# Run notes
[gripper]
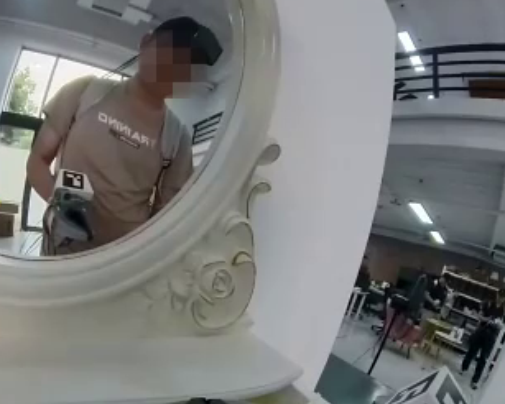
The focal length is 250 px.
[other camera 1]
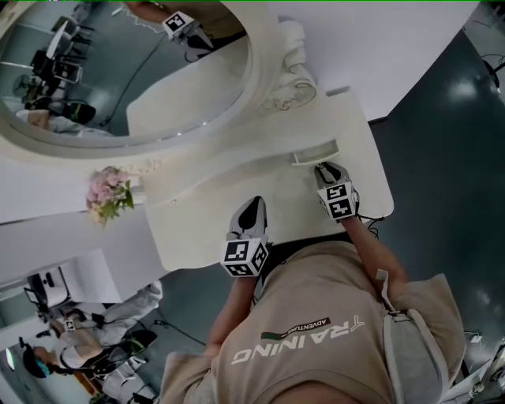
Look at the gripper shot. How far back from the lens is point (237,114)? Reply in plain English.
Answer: 36 cm from the camera.
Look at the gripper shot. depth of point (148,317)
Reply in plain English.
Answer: Roughly 28 cm from the viewpoint.
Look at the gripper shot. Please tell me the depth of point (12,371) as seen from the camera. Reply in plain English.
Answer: The depth is 13 cm.
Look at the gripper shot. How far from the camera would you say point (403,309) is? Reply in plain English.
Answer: Around 278 cm.
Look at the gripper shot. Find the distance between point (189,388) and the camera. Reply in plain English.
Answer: The depth is 21 cm.
